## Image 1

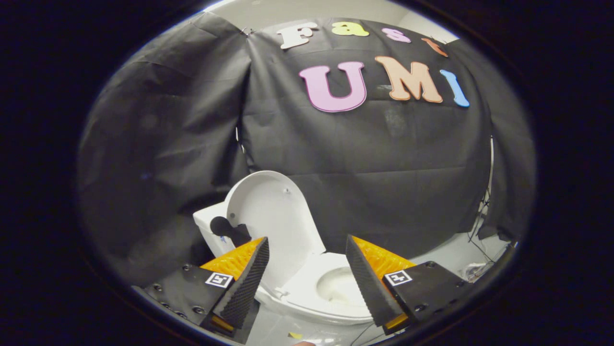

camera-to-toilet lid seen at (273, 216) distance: 45.0 centimeters
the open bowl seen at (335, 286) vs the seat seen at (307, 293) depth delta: 8.1 centimeters
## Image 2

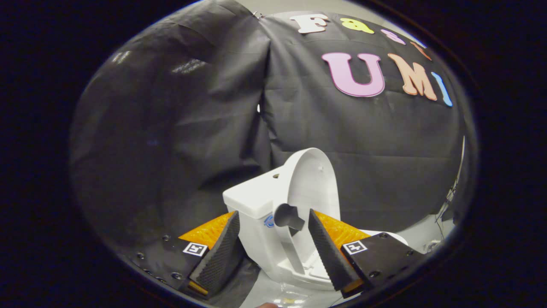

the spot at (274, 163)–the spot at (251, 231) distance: 46.5 centimeters
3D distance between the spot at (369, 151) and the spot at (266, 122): 53.0 centimeters
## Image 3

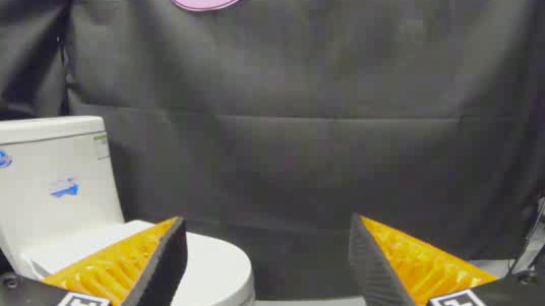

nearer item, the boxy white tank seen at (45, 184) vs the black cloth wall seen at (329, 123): the boxy white tank
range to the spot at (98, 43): 85.1 centimeters
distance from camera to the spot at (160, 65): 84.6 centimeters
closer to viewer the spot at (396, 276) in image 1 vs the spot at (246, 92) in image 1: the spot at (396, 276) in image 1
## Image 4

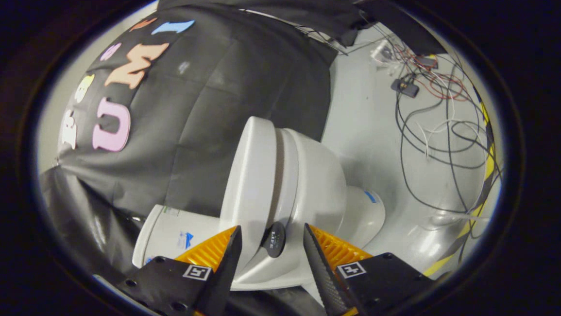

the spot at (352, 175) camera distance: 56.8 centimeters
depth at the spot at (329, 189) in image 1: 71.0 centimeters
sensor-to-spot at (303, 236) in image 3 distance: 88.6 centimeters
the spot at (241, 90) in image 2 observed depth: 48.8 centimeters
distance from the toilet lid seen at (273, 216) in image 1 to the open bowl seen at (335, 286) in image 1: 38.2 centimeters
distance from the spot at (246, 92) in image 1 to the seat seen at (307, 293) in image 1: 103.5 centimeters
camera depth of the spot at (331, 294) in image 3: 94.0 centimeters
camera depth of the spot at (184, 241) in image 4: 34.5 centimeters
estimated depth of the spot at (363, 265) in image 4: 6.0 centimeters
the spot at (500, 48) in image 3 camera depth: 66.7 centimeters
